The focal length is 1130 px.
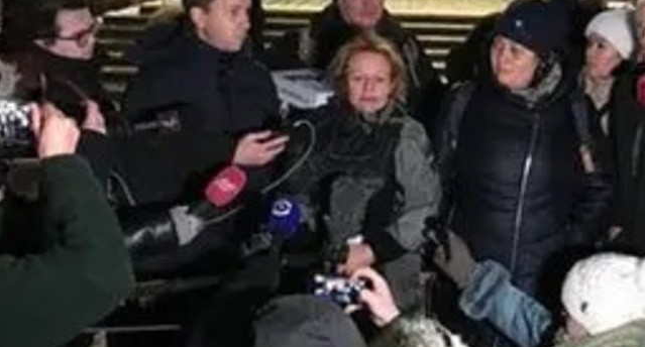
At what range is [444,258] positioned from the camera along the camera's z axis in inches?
161

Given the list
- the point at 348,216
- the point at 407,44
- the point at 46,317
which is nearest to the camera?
the point at 46,317

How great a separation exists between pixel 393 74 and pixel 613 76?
109 cm

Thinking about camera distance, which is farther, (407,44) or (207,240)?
(407,44)

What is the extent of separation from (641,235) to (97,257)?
2.61 metres

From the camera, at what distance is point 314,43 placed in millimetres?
6582

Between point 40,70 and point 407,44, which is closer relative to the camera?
point 40,70

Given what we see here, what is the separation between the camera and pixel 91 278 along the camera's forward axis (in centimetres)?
258

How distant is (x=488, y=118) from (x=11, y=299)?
8.22 feet

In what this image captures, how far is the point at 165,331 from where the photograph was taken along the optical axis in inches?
193

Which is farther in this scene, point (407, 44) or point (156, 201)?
point (407, 44)

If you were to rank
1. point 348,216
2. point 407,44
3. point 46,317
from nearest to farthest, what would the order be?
1. point 46,317
2. point 348,216
3. point 407,44

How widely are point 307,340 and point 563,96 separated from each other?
2488 millimetres

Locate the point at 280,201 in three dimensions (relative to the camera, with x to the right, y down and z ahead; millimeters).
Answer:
(-155, 102, 4259)

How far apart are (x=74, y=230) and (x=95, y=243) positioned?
6 centimetres

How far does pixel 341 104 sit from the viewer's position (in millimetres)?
4628

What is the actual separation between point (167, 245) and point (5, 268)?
1.49 metres

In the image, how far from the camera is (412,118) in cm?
486

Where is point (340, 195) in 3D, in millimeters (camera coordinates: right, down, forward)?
(71, 83, 4361)

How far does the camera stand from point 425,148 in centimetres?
454

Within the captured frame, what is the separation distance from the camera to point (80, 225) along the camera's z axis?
259 centimetres

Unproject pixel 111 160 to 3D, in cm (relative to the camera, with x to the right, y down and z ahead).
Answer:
(-74, -5, 410)

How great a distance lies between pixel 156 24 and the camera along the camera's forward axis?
5.30 meters
